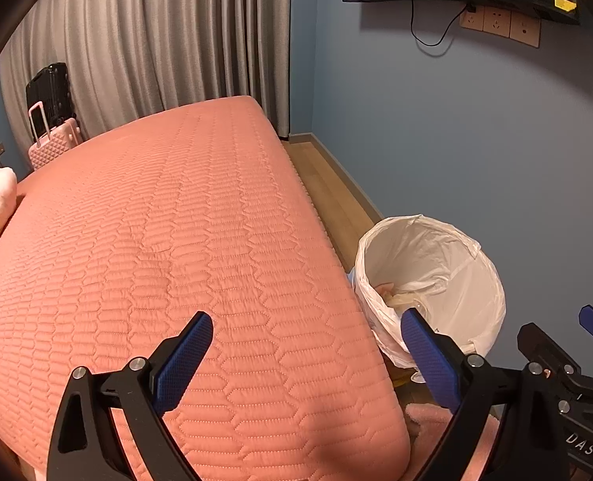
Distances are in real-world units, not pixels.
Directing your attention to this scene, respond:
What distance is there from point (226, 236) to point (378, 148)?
2.821ft

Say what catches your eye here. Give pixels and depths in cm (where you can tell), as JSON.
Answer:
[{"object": "pink quilted bed", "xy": [183, 241], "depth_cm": 36.1}, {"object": "pink suitcase", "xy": [53, 143]}]

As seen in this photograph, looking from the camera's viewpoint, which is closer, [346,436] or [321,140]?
[346,436]

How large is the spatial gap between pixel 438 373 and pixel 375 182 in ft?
3.572

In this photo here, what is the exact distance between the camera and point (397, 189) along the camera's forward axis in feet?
2.995

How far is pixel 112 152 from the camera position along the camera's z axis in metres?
0.678

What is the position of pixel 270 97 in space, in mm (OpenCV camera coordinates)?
(-190, -1009, 1495)

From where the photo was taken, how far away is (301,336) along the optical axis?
26.3cm

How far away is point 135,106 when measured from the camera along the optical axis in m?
1.159

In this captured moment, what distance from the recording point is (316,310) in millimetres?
286

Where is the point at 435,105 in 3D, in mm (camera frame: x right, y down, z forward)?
(429, -426, 580)

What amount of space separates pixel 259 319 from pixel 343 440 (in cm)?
17.1

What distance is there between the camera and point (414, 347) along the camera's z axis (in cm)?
9.1

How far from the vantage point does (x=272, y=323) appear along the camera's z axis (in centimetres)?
27.3

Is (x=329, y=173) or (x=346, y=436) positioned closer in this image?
(x=346, y=436)

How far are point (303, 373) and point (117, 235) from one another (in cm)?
40.4

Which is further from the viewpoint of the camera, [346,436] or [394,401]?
[394,401]

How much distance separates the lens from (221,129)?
0.700 m
